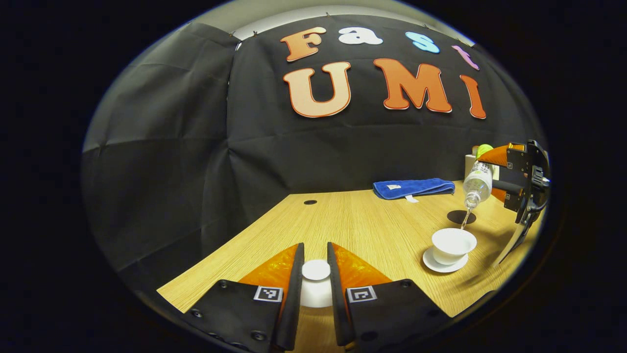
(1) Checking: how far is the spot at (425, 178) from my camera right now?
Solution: approximately 23.5 inches
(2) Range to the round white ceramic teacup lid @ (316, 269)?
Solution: approximately 3.9 inches
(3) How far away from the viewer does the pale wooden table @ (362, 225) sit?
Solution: approximately 15.5 inches
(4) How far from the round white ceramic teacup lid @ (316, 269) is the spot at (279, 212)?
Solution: approximately 18.8 inches
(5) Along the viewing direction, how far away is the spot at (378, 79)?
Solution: approximately 20.3 inches
